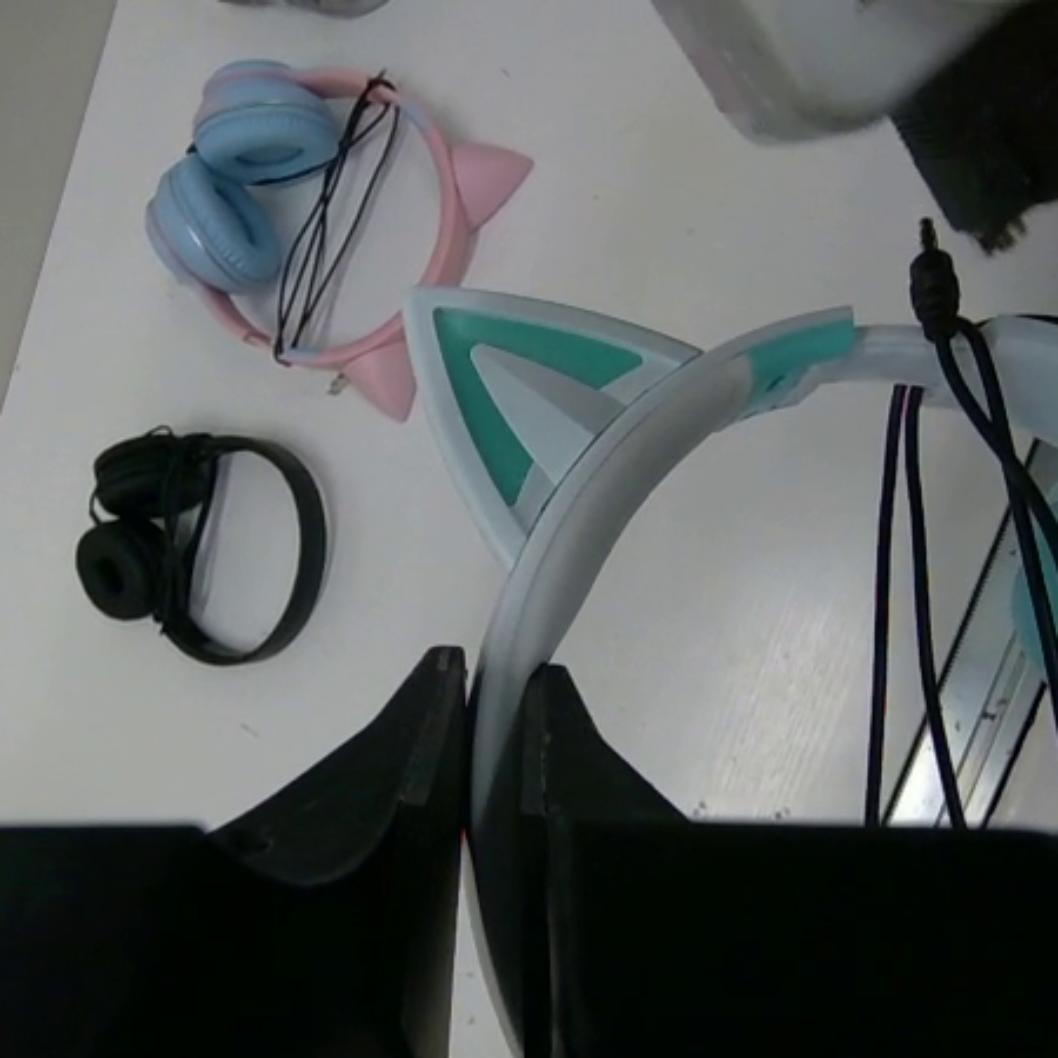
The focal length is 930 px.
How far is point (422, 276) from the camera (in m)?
0.565
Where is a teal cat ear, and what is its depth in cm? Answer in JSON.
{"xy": [523, 377], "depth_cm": 15.6}
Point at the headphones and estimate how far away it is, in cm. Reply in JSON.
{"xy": [137, 558], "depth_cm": 58.9}
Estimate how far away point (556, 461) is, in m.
0.153
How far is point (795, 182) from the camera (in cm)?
47.4
